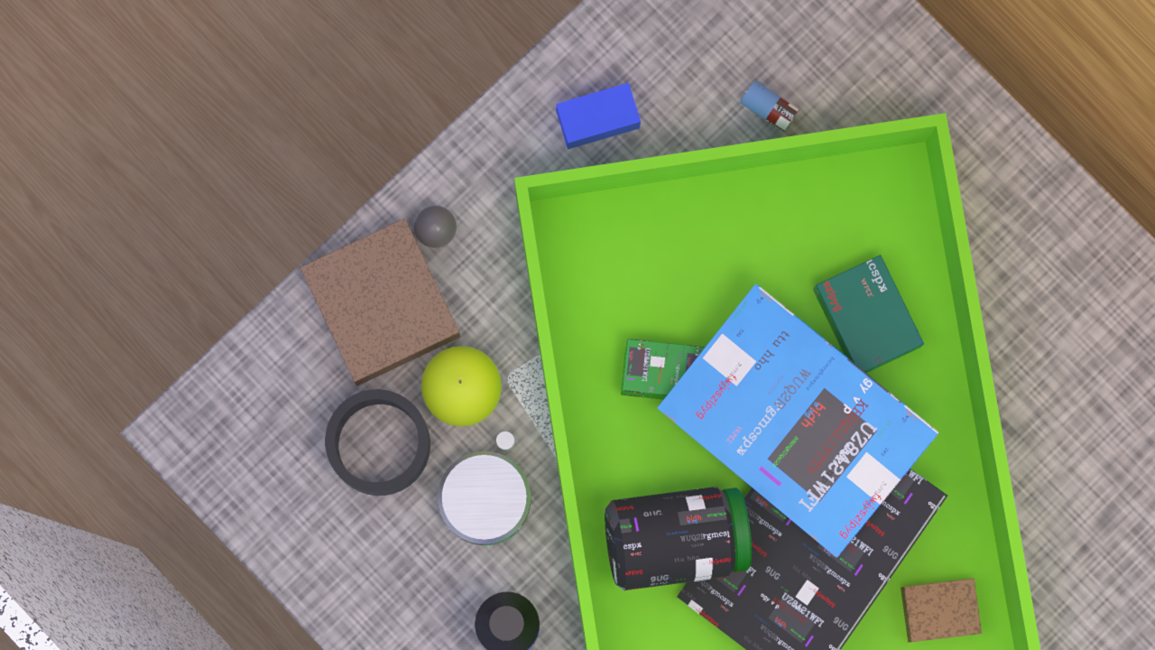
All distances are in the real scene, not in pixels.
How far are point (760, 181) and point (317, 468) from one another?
0.493 m

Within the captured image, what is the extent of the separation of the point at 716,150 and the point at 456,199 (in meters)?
0.254

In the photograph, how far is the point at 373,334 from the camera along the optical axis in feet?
7.990

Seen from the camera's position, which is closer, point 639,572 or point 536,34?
point 639,572

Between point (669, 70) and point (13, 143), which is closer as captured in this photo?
point (669, 70)

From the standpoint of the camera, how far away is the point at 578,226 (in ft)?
8.159

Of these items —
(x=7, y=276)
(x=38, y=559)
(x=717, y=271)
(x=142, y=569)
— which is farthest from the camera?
(x=7, y=276)

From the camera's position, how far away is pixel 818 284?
2.451 meters

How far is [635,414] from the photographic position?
8.084 ft

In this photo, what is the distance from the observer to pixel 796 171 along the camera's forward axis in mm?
2496

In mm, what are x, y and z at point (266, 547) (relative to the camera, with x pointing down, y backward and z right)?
(205, -2446, -287)

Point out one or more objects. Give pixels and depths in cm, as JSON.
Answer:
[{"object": "box", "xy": [868, 315], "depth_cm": 244.8}]

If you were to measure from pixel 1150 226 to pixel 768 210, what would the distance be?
1.636 ft

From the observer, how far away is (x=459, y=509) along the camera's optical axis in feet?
7.933

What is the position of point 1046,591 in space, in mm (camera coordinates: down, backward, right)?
(246, -2450, 433)

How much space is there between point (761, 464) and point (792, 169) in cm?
29.5

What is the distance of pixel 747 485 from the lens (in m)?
2.456

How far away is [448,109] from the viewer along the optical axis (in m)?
3.232
